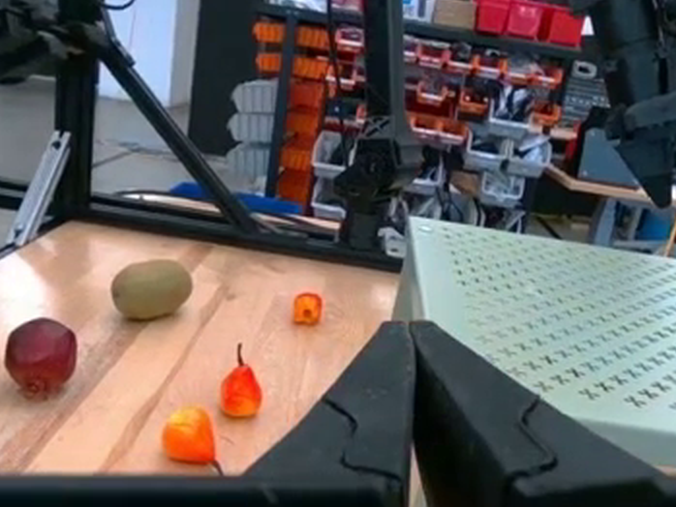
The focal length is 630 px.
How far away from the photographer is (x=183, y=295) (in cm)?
56.3

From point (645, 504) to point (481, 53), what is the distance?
2.46 meters

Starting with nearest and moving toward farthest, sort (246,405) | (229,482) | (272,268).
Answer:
(229,482) < (246,405) < (272,268)

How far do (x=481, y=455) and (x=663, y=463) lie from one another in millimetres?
170

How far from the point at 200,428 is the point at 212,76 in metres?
4.23

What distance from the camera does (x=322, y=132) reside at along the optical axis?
2.71 meters

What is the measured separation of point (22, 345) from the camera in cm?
40.9

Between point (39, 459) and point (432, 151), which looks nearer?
point (39, 459)

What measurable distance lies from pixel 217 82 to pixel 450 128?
2381mm

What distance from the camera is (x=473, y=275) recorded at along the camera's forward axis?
1.042ft

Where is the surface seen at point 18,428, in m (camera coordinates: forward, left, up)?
(0.389, 0.198, -0.108)

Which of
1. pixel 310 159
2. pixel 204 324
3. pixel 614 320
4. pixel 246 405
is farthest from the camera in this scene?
pixel 310 159

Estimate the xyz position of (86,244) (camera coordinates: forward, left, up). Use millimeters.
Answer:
(702, 282, 10)

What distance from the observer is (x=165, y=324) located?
554 millimetres

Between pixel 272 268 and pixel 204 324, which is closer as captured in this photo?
pixel 204 324

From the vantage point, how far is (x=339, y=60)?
98.39 inches

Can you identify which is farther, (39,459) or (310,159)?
(310,159)

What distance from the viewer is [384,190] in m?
0.74

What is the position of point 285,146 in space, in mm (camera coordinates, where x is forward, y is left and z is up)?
(2879, 240, 496)

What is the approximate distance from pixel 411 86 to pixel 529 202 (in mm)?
654

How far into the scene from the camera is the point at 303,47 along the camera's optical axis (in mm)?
2734

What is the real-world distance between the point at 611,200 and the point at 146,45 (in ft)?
12.15

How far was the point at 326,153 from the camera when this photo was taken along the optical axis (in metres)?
2.70
